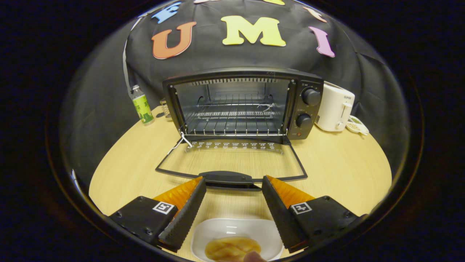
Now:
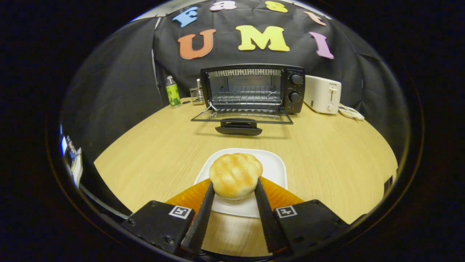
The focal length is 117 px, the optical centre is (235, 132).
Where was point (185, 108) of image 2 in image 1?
[160, 125]
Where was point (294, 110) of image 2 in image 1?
[300, 137]
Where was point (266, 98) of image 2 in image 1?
[261, 113]
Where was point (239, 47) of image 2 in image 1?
[223, 41]
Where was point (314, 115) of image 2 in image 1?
[319, 136]
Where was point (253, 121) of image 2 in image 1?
[247, 178]
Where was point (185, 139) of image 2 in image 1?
[160, 189]
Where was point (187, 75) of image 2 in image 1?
[161, 79]
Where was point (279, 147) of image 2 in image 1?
hidden
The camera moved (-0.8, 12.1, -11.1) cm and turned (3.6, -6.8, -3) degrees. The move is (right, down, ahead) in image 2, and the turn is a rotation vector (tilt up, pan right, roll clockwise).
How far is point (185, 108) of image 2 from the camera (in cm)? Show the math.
Same point in image 1: (160, 125)
Lens distortion: too large to triangulate
Depth by eye ≈ 52.5 cm
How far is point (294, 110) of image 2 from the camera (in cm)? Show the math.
Same point in image 1: (300, 137)
Lens distortion: too large to triangulate
Depth by eye ≈ 34.7 cm
